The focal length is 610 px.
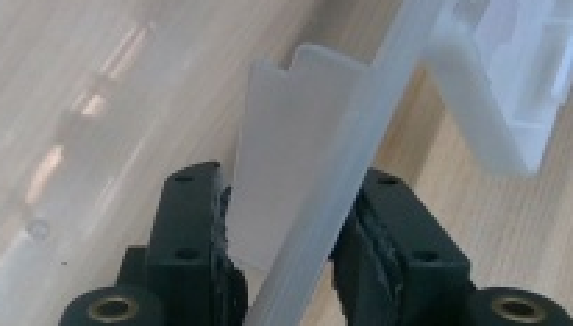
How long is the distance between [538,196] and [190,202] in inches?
6.04

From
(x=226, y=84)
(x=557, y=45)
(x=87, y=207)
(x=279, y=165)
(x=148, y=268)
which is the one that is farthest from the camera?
(x=226, y=84)

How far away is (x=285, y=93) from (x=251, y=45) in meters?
0.13

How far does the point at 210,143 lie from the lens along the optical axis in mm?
197

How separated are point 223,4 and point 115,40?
0.04m

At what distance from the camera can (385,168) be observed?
20.2cm

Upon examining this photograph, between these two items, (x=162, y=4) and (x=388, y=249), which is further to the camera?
(x=162, y=4)

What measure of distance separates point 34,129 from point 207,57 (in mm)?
63

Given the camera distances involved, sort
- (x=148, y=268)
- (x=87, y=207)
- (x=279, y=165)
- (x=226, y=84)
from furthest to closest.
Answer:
1. (x=226, y=84)
2. (x=87, y=207)
3. (x=279, y=165)
4. (x=148, y=268)

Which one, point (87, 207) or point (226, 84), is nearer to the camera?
point (87, 207)

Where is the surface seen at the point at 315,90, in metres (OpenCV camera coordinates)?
(0.004, -0.010, 0.088)

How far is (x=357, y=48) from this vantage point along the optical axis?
22.3 cm

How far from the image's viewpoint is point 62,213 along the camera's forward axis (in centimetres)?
17.9

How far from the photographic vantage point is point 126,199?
0.18m

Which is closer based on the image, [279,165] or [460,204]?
[279,165]

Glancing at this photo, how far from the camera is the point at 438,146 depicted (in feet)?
0.69

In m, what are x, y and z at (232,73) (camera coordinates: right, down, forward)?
(-0.019, -0.030, 0.211)

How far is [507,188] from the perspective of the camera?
0.21m

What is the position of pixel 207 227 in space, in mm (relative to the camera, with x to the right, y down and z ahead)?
(-11, 9, 81)

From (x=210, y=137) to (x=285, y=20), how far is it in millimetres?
55

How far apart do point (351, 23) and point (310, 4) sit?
1.7cm

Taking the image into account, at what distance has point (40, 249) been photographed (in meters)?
0.17

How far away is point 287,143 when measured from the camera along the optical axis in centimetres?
9.6
